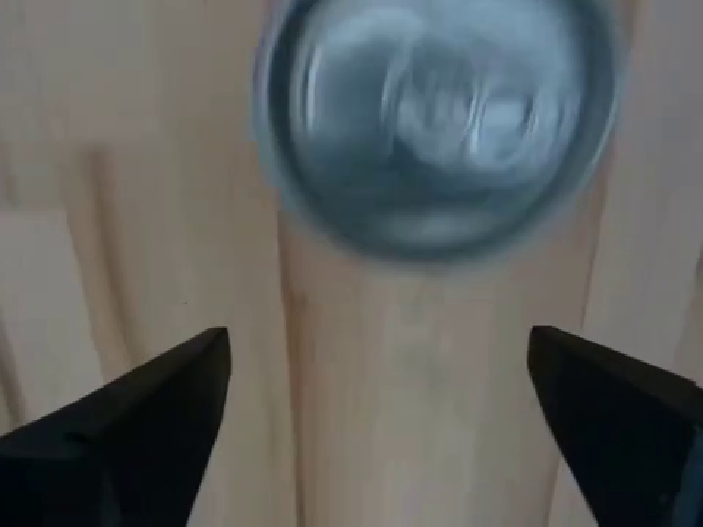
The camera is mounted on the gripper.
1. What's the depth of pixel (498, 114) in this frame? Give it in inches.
7.5 inches
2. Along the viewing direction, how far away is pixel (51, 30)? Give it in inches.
7.1 inches
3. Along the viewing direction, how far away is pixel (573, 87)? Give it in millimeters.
189 millimeters
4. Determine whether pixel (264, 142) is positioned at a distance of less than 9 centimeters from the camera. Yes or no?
No
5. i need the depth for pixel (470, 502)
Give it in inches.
10.0 inches
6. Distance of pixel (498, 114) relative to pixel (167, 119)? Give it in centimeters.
13.3 centimeters
